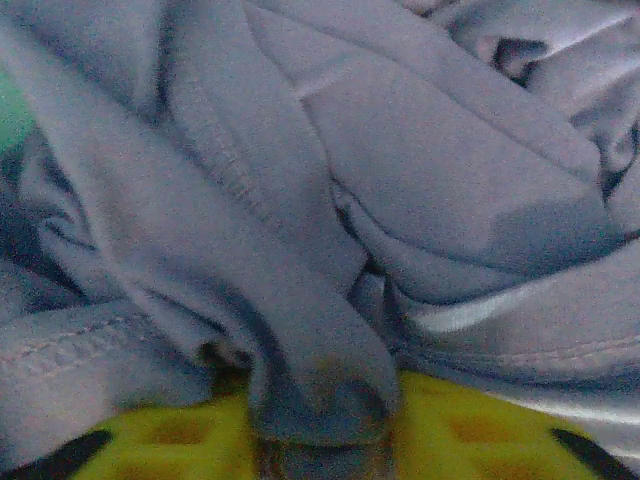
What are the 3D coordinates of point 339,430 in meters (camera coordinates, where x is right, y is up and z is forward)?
(0.004, -0.040, 0.083)

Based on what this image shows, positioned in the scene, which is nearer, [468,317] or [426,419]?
[426,419]

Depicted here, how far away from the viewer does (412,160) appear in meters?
0.104

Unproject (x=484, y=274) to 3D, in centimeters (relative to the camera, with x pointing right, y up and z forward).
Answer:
(4.0, -0.7, 9.5)

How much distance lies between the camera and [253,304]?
8.3 centimetres

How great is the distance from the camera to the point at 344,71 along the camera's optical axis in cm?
10.3

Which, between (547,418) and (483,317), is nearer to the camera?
(547,418)

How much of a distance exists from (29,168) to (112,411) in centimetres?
5.8

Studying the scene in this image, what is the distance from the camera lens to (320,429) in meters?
0.083

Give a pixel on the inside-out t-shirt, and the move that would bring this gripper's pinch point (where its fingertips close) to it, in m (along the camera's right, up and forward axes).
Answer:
[420, 170], offset (0.025, 0.054, 0.010)

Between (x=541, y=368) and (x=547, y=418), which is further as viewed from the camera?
(x=541, y=368)

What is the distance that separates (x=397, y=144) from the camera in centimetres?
10.4

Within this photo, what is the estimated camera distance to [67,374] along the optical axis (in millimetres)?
75

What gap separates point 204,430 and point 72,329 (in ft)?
0.117

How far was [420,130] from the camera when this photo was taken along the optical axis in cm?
10.3

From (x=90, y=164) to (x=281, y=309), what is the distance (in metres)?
0.050

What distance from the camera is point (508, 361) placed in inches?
3.57

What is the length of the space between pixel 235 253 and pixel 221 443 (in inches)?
1.46
